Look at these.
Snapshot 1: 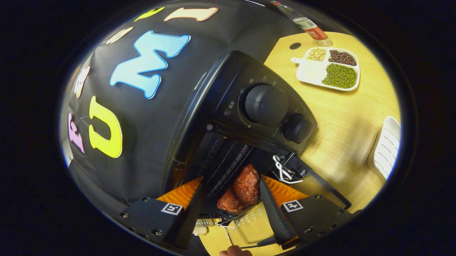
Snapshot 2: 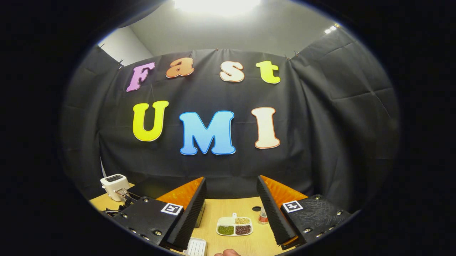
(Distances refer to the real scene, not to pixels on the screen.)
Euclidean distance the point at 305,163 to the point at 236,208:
61 centimeters
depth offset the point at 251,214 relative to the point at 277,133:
-30 centimeters
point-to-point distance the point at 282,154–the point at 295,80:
72 centimeters
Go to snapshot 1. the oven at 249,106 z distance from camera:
8 centimeters
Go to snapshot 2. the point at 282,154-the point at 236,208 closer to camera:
The point at 236,208
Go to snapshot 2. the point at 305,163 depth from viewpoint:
69 centimeters
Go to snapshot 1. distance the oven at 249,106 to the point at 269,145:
7 centimeters
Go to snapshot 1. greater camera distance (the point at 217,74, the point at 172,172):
The point at 172,172
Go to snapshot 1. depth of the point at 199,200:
10 centimeters
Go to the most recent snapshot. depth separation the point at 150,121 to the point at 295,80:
15 centimeters
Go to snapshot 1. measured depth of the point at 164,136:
43 centimeters
